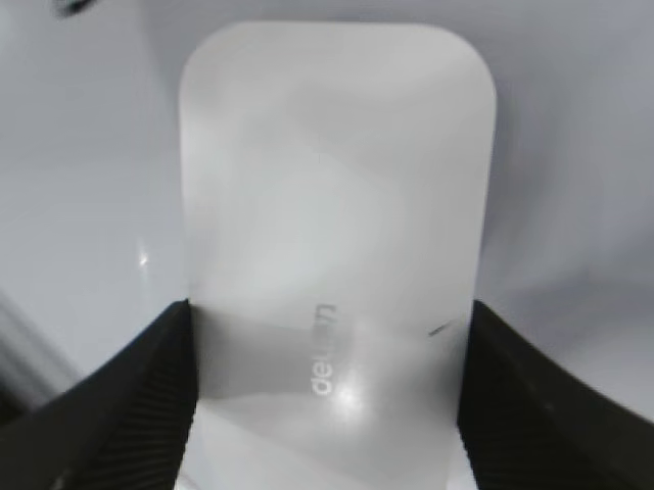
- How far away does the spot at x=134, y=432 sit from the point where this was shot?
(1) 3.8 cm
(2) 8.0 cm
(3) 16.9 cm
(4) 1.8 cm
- 2
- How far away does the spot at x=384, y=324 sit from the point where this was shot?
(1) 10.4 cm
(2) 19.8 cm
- 1
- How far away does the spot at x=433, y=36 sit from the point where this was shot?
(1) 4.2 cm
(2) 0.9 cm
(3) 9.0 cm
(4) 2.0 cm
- 3
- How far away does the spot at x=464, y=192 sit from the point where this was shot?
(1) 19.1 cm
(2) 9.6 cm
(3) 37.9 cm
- 2
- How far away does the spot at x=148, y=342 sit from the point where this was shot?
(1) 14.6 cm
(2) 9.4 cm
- 2
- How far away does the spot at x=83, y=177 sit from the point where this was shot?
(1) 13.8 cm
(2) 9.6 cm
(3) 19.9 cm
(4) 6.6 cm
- 1
